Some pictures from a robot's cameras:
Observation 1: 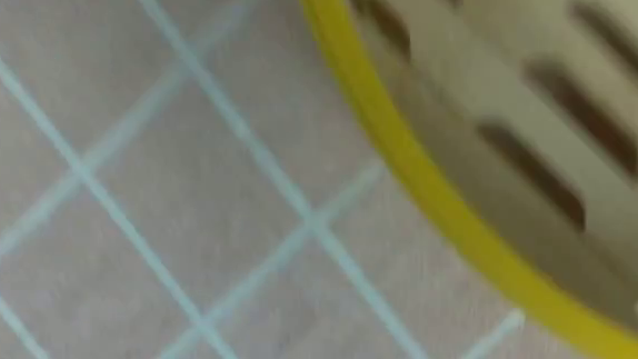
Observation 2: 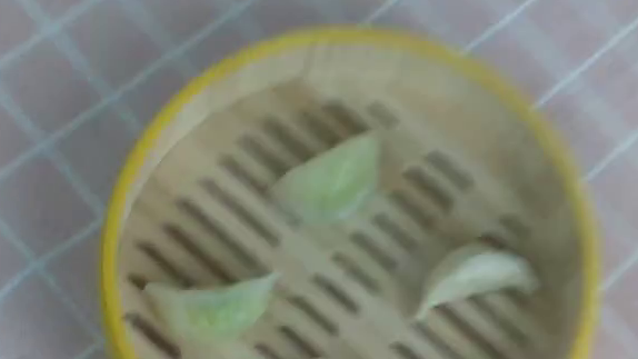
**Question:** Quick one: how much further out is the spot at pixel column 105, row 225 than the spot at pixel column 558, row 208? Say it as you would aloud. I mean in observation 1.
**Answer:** Forty-eight millimetres

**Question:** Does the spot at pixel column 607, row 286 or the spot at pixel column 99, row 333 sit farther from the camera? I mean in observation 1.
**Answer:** The spot at pixel column 99, row 333

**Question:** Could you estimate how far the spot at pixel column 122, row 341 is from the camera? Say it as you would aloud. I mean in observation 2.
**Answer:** Four hundred fourteen millimetres

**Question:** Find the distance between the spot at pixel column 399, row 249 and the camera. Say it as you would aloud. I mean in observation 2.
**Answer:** Four hundred seventy-eight millimetres

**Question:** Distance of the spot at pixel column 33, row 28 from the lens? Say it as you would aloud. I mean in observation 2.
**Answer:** Five hundred thirty-four millimetres

